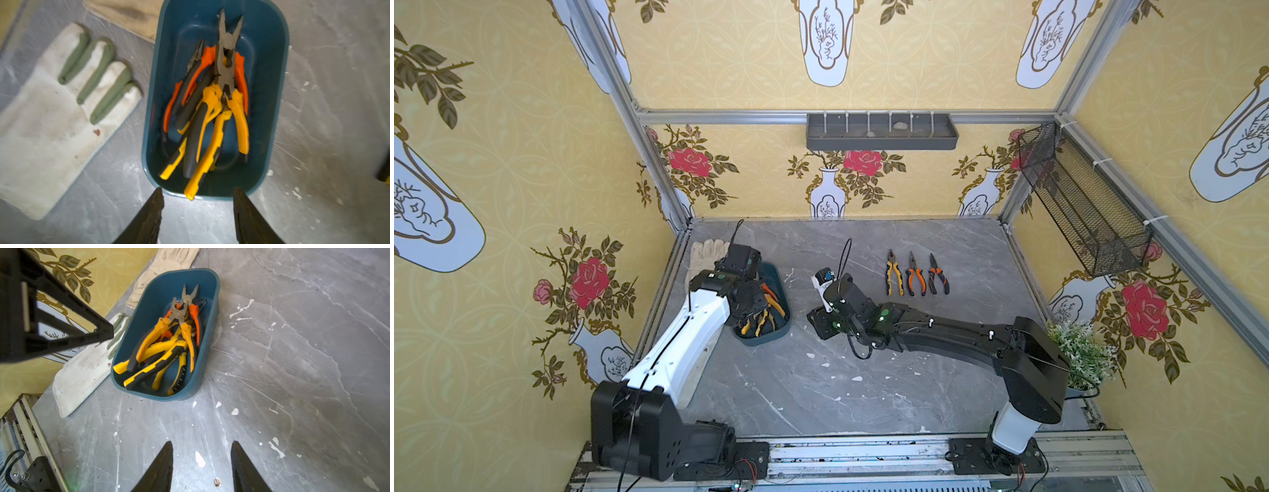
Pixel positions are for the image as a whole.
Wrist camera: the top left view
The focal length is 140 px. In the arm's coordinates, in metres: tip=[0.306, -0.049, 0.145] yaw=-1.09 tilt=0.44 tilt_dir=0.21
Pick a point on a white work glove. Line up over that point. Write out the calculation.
White work glove: at (52, 118)
Going straight down, the gripper lands at: (189, 164)
Offset right in the image ≈ -0.195 m
Offset up in the image ≈ 0.045 m
Image right, in the arm's axes = (cos(yaw), sin(yaw)) = (cos(-1.09), sin(-1.09)) = (0.462, -0.887)
Image up, in the arm's axes = (-sin(yaw), cos(yaw)) = (0.887, 0.462)
Move = offset right * image right + offset up * image up = -0.195 * (0.462, -0.887) + 0.045 * (0.887, 0.462) = (-0.050, 0.194) m
Goal = tip + move = (0.306, -0.049) + (-0.050, 0.194) = (0.256, 0.145) m
Distance to move = sqrt((-0.050)^2 + 0.194^2) = 0.200 m
Lined up before the move (within 0.02 m)? 0.200 >= 0.02, so no
